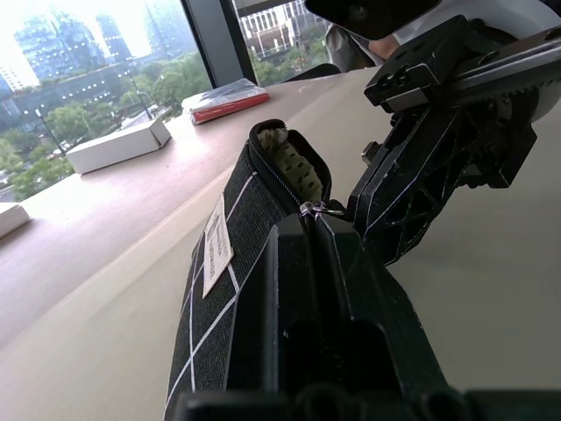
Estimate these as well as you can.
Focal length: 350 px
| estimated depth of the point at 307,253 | 72 mm |
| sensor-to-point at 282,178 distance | 138 mm |
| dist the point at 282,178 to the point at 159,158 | 450 mm |
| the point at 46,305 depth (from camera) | 285 mm |
